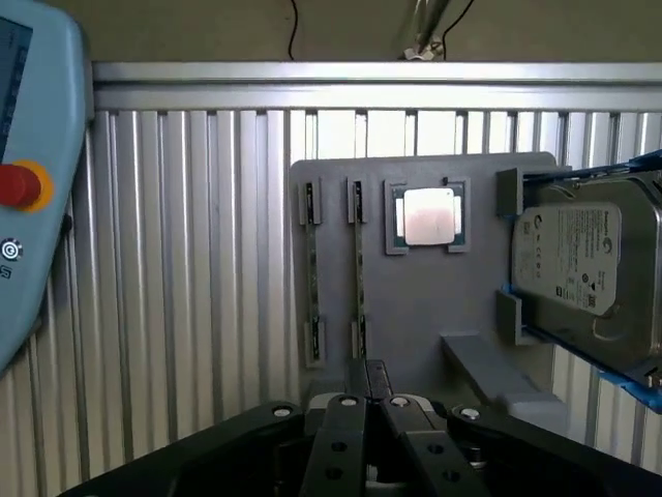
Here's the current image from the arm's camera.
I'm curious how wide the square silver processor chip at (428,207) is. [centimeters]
~3.8 cm.
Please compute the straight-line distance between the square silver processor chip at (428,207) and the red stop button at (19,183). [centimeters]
~28.5 cm.
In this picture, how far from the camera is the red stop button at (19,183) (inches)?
~10.6 in.
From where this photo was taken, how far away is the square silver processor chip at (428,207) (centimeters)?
~30.5 cm.
